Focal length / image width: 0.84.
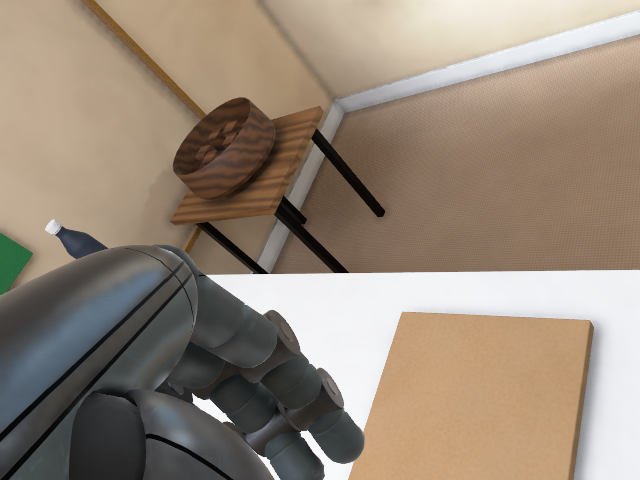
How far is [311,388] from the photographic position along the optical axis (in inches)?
7.48

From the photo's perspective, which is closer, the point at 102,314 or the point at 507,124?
the point at 102,314

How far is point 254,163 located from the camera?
1.767m

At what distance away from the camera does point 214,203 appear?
1900mm

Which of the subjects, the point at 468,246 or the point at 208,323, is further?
the point at 468,246

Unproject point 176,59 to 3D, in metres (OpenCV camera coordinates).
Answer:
(-0.564, -0.710, 2.121)

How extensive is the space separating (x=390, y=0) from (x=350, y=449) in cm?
230.1

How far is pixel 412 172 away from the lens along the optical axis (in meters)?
2.248

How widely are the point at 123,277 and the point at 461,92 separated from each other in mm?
2448

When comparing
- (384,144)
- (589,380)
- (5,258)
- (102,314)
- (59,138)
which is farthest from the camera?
(384,144)

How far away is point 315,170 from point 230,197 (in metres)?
0.890

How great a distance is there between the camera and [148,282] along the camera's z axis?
116 mm

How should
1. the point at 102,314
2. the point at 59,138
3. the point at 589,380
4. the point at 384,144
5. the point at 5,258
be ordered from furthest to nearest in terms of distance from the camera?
the point at 384,144 > the point at 59,138 > the point at 5,258 > the point at 589,380 > the point at 102,314

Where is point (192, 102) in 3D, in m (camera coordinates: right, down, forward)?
(-0.497, -0.536, 2.101)

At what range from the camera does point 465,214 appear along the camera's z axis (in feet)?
6.345

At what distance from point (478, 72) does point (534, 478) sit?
208.3 cm

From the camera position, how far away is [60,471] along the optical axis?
0.071m

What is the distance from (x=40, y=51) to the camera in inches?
68.43

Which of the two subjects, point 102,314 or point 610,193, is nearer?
point 102,314

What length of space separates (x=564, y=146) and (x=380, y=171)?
0.781 meters

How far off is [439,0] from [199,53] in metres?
0.987

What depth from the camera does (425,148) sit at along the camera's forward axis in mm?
2291

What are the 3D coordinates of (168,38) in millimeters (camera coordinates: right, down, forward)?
(-590, -784, 2099)
